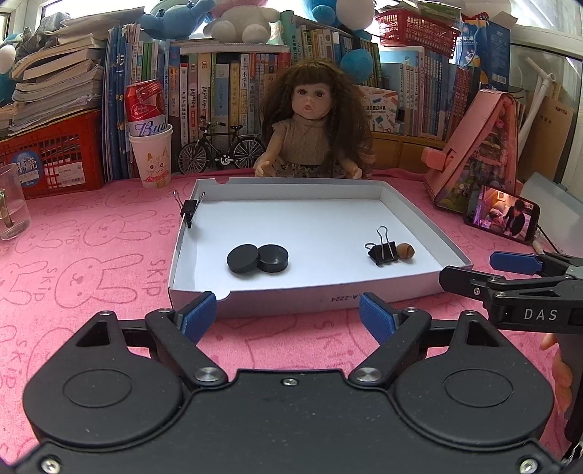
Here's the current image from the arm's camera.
Question: What is the distance between the camera and pixel 507,100? Give it in cm. Digits only.
Answer: 32.1

Question: So how far away from us is pixel 77,138 in this picture? Give it in cm. Digits only.
Answer: 36.5

Question: What's the depth to pixel 357,393? Give it in cm. Digits only.
Answer: 5.3

